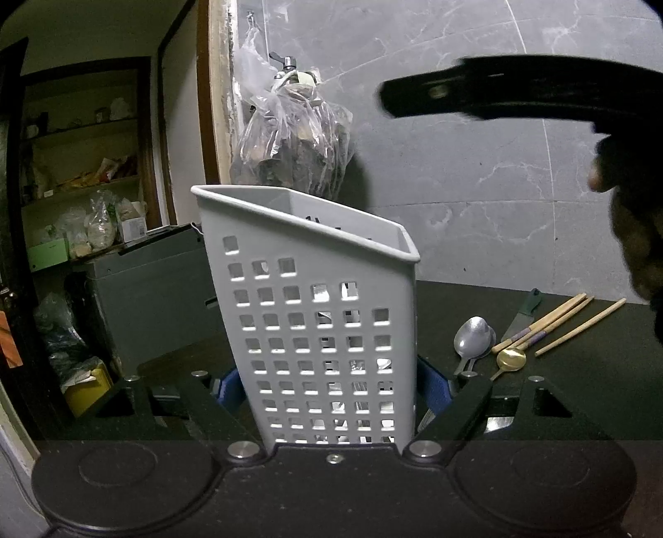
Q: For this image, determine the depth of pixel 103,271. Measure in centimeters.
A: 74.6cm.
Q: From this vantage point, how far off is pixel 179,145 (centimeters)?
A: 130.1cm.
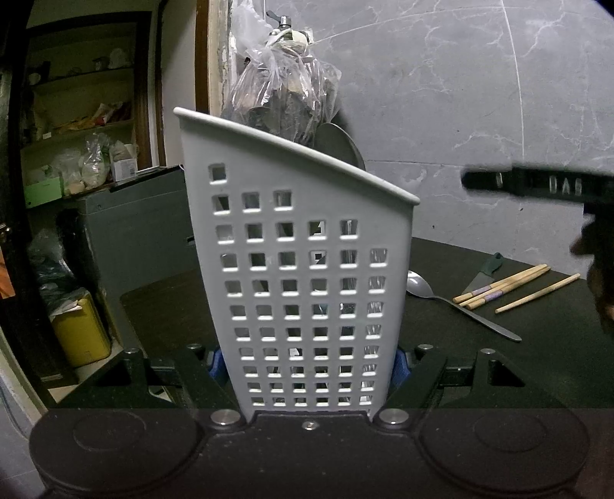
Q: For this image, determine the depth of pixel 497,303. Measure in centimeters.
A: 27.8cm.
Q: From this vantage point, how far off is pixel 326,63 (centimeters)?
A: 43.6cm.
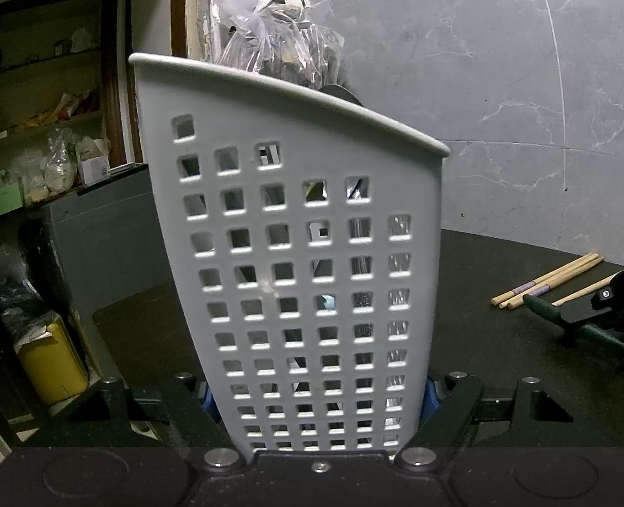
Q: For this image, determine the depth of pixel 517,402. Measure in centimeters.
A: 6.9cm.
Q: From this vantage point, how far off is pixel 571,98 (centimeters)?
A: 30.4cm.
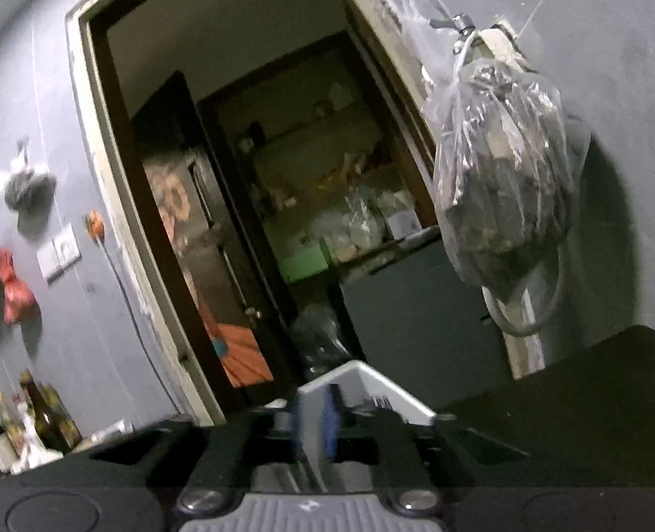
Q: For this image, determine the depth of pixel 471,320. Measure in centimeters.
A: 102.2cm.
Q: From this vantage point, how far off is pixel 569,392 (centimeters)?
A: 33.2cm.
